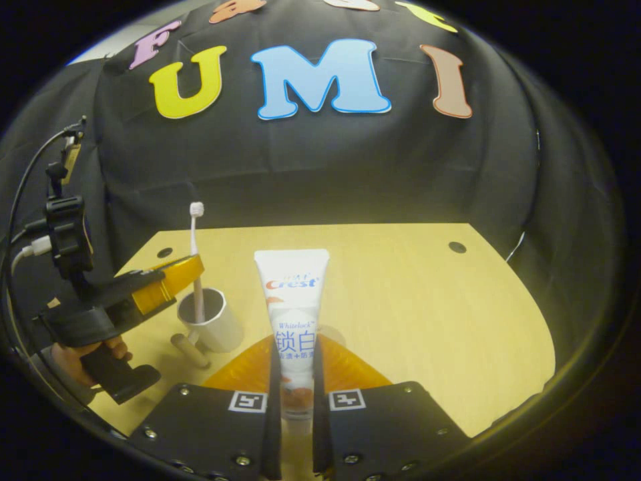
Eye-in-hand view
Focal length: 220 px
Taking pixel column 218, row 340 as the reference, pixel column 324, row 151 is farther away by 12.2 inches.
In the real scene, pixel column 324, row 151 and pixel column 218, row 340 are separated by 21.7 inches, point to point.
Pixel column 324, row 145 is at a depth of 21.2 inches.
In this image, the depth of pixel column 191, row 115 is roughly 19.2 inches.
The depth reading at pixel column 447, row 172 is 20.9 inches.
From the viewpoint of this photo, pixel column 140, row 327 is 10.9 inches away.
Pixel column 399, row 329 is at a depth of 12.2 inches.
